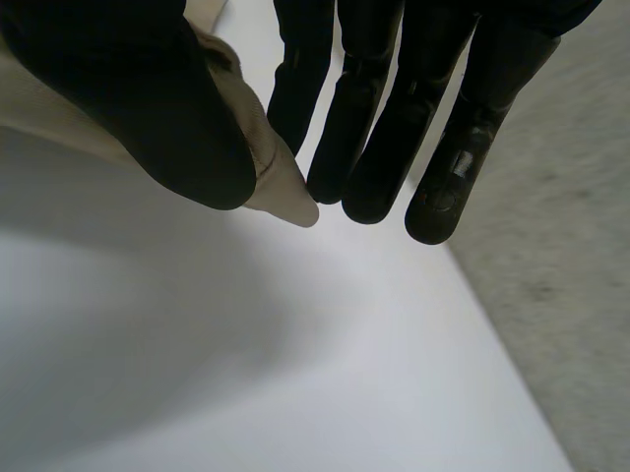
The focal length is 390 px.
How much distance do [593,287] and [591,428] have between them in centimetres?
15.1

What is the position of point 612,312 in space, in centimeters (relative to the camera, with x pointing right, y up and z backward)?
(32.4, -8.6, -41.4)

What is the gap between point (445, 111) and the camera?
0.551 m

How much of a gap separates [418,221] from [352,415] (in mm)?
130

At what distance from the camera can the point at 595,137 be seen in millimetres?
440

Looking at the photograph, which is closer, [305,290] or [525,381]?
[305,290]

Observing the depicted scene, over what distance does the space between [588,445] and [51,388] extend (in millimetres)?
515

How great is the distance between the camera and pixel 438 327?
0.349m

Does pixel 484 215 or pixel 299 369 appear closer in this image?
pixel 299 369

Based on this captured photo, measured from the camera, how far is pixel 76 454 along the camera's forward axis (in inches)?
4.31

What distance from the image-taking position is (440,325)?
0.356m

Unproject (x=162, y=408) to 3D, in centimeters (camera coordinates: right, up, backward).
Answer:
(-5.2, -6.1, -13.4)

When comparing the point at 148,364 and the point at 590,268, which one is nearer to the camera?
the point at 148,364

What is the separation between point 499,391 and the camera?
1.257ft

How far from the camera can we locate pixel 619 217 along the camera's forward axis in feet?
1.372

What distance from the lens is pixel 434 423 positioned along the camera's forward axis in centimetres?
25.5

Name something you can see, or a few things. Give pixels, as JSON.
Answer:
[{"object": "shorts", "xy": [283, 195]}]

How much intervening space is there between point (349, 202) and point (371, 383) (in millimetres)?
141
